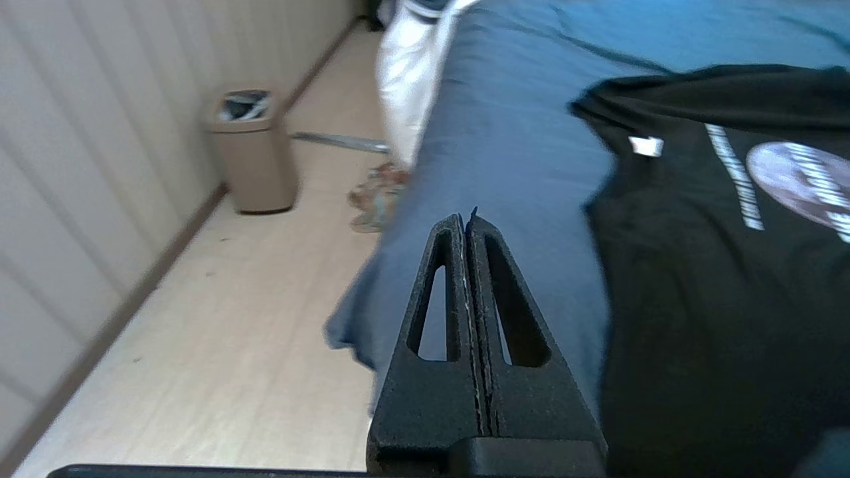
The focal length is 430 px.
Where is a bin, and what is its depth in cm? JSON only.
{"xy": [249, 140], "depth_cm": 119.0}
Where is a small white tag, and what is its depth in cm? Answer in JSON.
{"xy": [647, 147], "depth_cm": 46.0}
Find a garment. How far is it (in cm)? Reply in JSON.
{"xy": [718, 216], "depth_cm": 39.3}
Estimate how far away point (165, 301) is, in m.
1.149
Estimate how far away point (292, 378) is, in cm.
102.6
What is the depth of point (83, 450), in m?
0.920
